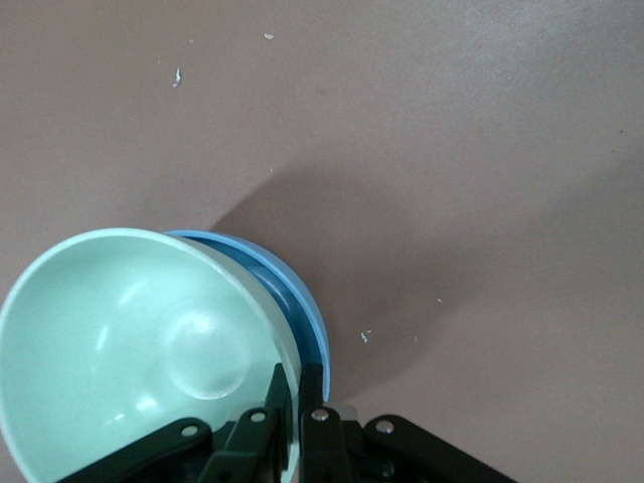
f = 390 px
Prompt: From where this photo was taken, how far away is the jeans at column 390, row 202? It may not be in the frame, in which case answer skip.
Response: skip

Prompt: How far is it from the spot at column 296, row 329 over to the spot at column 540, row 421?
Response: 13.9 cm.

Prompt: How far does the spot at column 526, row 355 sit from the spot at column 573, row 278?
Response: 4.6 cm.

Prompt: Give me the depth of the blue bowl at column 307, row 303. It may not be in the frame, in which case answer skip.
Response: 17.7 cm.

